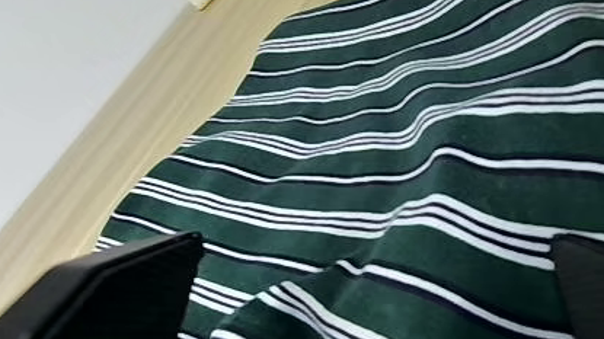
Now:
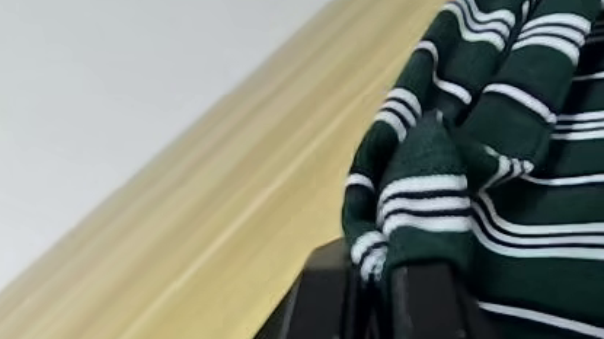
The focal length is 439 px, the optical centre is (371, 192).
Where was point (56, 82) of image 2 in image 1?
out of view
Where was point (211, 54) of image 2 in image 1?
out of view
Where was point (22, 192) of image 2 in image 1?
out of view
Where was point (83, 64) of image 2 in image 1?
out of view
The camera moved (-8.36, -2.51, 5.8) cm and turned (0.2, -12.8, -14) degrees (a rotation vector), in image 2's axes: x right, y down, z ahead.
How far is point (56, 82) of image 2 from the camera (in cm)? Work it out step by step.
Same point in image 1: out of view, so can't triangulate
Depth by eye ≈ 49.0 cm
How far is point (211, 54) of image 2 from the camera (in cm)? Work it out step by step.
Same point in image 1: out of view, so can't triangulate
Depth by eye ≈ 58.5 cm
